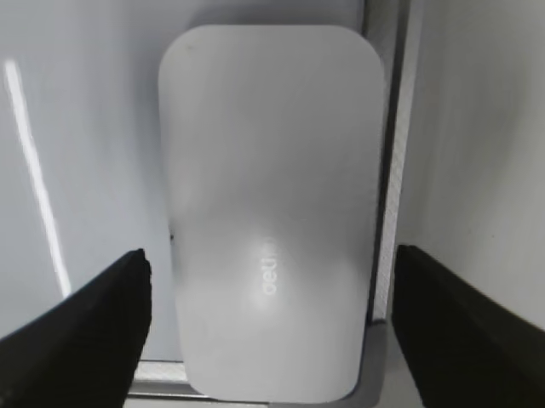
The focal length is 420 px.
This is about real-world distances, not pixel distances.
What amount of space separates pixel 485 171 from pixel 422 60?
0.172 ft

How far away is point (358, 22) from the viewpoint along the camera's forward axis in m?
0.139

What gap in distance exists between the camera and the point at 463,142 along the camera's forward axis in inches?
6.58

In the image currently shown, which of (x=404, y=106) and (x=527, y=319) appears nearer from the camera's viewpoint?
(x=404, y=106)

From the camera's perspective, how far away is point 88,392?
8.2cm

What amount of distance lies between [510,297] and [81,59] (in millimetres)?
206

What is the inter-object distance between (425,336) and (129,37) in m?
0.137

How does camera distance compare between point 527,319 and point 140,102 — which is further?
point 527,319

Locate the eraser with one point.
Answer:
[271, 213]

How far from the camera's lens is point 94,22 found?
15.2 centimetres

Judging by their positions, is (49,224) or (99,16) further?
(49,224)

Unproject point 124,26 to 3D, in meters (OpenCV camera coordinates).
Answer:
(-0.054, -0.058, 0.152)

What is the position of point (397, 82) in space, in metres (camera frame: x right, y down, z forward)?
(0.044, -0.038, 0.150)

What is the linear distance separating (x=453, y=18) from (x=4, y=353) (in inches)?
6.44

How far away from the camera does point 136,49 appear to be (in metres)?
0.154

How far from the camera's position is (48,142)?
0.168m

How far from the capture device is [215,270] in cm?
13.5

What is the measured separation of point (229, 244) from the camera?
0.430 ft
